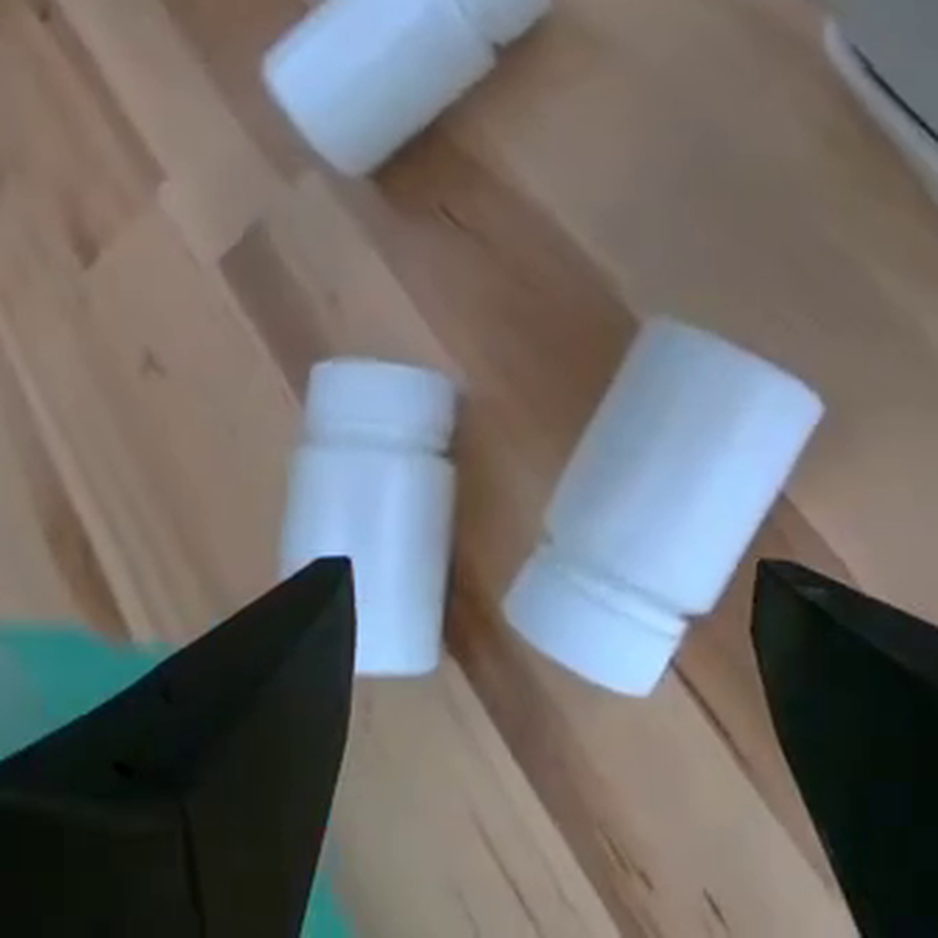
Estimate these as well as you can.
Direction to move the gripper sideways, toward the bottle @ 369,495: left.
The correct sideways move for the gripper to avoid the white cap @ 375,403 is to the right.
